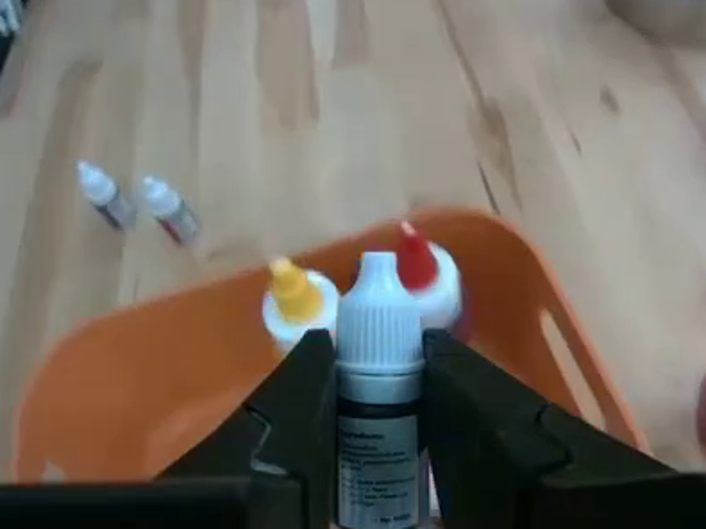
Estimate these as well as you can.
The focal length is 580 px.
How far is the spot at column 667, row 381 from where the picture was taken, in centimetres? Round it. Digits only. 25
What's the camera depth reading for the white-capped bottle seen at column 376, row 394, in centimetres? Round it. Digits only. 9
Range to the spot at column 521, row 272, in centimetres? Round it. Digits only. 22
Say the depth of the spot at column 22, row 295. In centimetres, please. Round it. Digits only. 35
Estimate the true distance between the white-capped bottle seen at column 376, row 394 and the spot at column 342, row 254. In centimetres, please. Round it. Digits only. 14
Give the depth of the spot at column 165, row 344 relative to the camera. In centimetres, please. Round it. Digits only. 25
